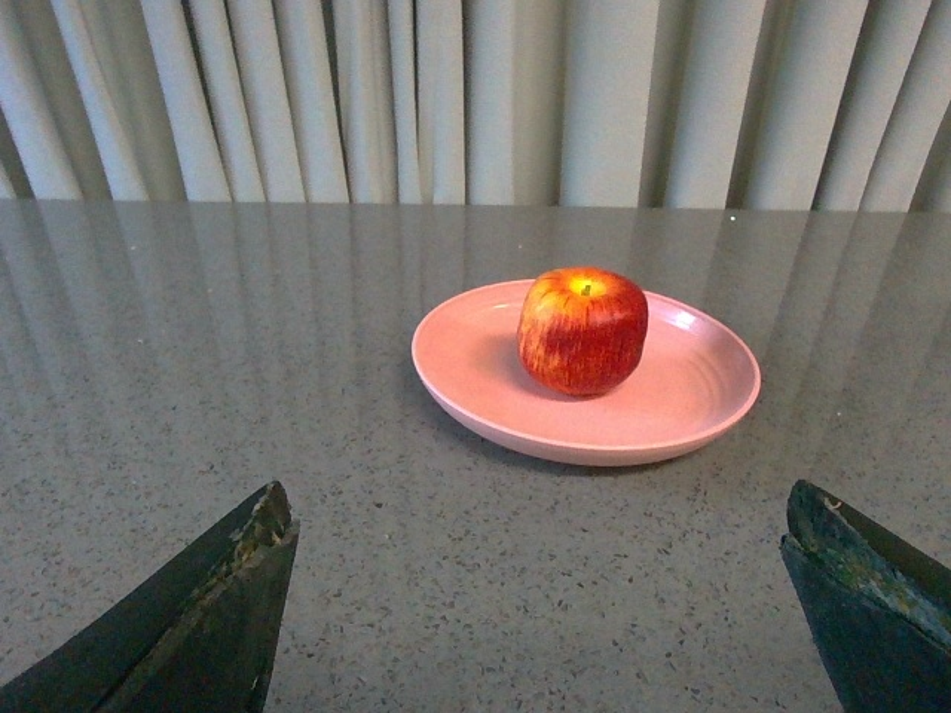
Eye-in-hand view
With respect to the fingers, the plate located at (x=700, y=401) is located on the right.
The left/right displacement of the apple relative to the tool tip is forty-six millimetres right.
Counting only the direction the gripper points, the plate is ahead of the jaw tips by one hundred ninety-eight millimetres.
